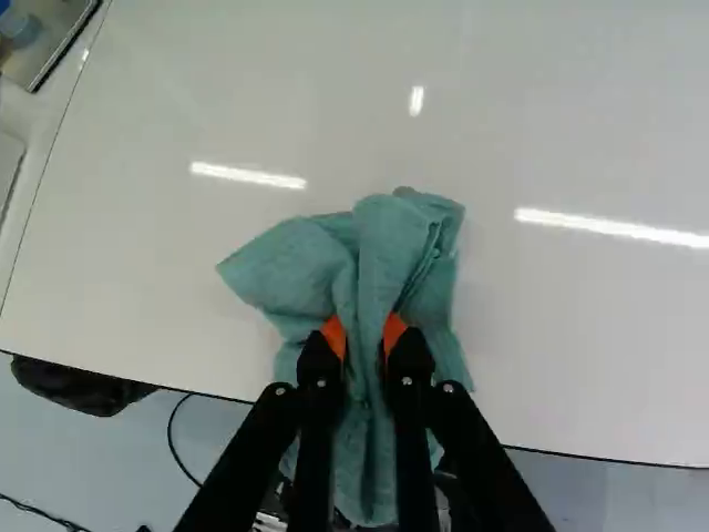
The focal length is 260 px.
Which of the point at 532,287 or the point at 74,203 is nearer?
the point at 532,287

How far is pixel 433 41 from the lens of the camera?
21.9 centimetres

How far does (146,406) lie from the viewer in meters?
0.990

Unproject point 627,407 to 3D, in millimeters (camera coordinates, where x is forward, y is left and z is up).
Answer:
(161, -165, -83)

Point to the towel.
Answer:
(389, 239)

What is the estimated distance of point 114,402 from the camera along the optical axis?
61.9 centimetres

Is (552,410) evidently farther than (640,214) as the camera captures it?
No

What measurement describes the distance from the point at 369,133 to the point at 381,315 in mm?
141

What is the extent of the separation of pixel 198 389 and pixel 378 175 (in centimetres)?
20.9

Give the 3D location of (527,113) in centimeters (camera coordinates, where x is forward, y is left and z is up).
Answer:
(20.9, -13.1, 13.1)

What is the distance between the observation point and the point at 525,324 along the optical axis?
0.565ft

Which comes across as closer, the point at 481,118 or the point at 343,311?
the point at 343,311

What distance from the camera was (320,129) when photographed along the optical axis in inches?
8.09

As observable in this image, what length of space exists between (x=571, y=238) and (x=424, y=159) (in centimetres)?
12.2

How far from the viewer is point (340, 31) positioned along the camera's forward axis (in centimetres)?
21.6

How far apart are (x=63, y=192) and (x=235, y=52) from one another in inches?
7.87

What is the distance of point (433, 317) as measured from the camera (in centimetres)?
16.5

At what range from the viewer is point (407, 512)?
7.8 centimetres
